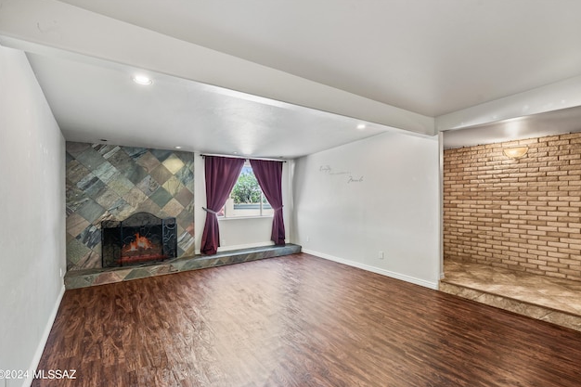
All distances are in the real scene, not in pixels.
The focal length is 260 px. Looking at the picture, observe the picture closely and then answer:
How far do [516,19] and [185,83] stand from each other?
2217mm

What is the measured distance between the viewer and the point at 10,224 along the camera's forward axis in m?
1.60

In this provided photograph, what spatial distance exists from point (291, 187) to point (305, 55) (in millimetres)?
4987

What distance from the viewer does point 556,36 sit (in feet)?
5.90

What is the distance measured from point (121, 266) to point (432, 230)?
5226 millimetres

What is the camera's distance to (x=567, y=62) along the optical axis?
2.16 m

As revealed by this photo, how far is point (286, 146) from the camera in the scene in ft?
17.0

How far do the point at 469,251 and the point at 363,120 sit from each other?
3707 millimetres

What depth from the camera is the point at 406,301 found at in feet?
10.9

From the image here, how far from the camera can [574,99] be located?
2416 millimetres

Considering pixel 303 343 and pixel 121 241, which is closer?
pixel 303 343

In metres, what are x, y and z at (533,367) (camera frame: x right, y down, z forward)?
(1.93, 1.38, 2.05)

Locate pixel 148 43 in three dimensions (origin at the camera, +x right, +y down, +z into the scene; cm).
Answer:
(-92, -98, 170)

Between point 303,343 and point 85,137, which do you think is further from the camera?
point 85,137

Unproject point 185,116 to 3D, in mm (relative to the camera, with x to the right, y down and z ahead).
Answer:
(-1318, -966, 3272)

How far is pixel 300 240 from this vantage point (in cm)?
662

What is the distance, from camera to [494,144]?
4518 millimetres

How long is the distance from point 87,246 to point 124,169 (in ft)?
4.88

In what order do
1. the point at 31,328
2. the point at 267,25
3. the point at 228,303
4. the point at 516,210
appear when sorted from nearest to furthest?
the point at 267,25
the point at 31,328
the point at 228,303
the point at 516,210

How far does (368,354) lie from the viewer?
223 centimetres

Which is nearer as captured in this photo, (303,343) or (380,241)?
(303,343)

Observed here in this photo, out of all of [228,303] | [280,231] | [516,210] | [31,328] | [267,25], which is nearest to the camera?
[267,25]

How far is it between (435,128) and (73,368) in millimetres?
4727
